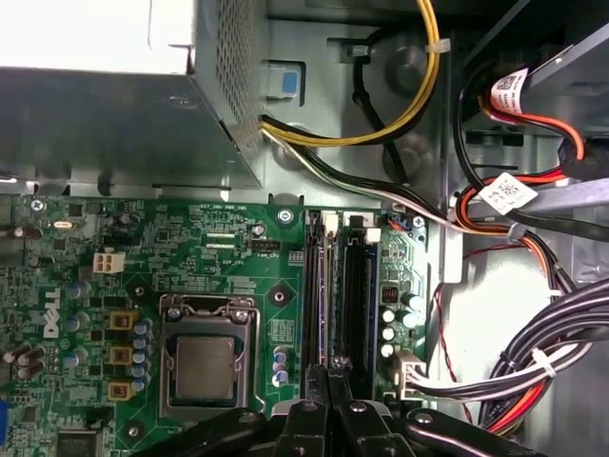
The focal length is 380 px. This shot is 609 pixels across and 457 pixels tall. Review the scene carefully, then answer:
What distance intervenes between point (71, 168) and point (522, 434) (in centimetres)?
28.5

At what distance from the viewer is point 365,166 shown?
216mm

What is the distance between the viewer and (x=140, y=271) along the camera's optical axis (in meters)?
0.202

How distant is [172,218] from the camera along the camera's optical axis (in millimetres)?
203

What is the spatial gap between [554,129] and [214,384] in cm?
19.1

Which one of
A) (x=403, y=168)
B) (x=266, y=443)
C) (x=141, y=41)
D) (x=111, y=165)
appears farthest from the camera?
(x=403, y=168)

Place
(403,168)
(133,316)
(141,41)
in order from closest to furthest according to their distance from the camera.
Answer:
(141,41) → (133,316) → (403,168)

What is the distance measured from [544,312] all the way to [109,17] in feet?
0.597

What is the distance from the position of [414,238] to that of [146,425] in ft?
0.578

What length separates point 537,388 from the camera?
0.155 metres

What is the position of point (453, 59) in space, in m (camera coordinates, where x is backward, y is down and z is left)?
(-0.214, -0.100, -0.086)

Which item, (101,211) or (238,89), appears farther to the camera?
(101,211)

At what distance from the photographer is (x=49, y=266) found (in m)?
0.200

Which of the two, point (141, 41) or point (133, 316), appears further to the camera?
point (133, 316)

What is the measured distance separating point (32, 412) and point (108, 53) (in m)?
0.215

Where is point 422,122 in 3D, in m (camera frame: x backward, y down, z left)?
(-0.218, -0.065, -0.069)

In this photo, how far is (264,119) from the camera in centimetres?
19.2

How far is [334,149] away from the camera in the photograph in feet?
0.708

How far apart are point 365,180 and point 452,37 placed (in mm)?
98

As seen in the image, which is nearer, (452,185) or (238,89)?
(238,89)

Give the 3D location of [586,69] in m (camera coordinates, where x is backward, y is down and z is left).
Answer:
(-0.133, -0.059, -0.101)

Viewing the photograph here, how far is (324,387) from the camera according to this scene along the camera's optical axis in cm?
12.0

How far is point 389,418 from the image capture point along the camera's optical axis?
0.332ft
